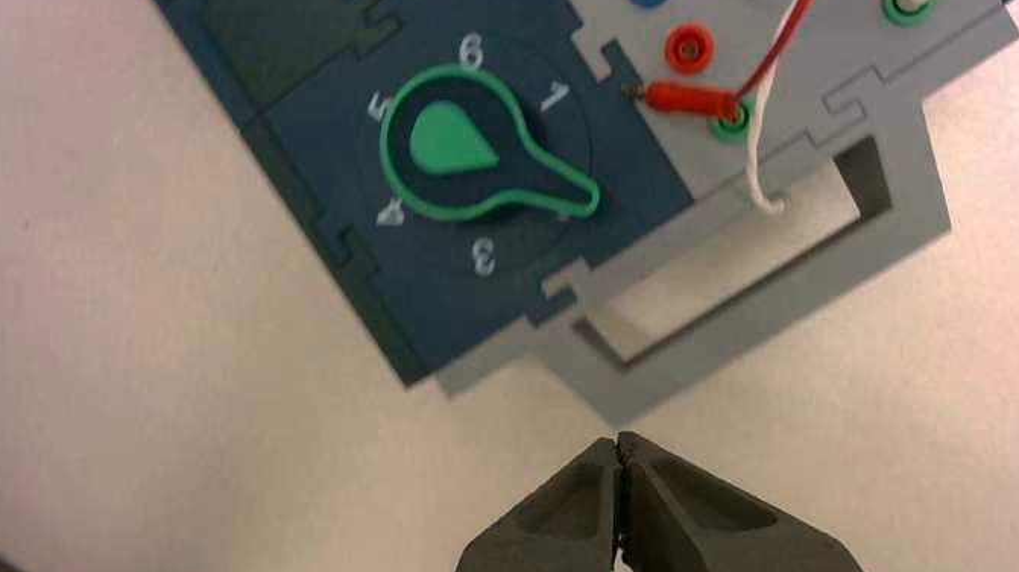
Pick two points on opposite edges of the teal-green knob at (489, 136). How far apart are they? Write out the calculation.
True size ≈ 3.7 cm
Edges: (488, 74), (491, 210)
Size in the image = √((491 − 488)² + (210 − 74)²) = 136 px
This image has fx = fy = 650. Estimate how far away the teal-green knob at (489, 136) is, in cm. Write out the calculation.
Distance = focal length × true size ÷ size in the image = 650 × 3.7 ÷ 136 = 17.7 cm
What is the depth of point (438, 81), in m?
0.176
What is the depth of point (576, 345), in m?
0.201
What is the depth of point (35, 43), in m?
0.298
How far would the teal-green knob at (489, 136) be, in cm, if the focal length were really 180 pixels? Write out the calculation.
Distance = focal length × true size ÷ size in the image = 180 × 3.7 ÷ 136 = 4.9 cm
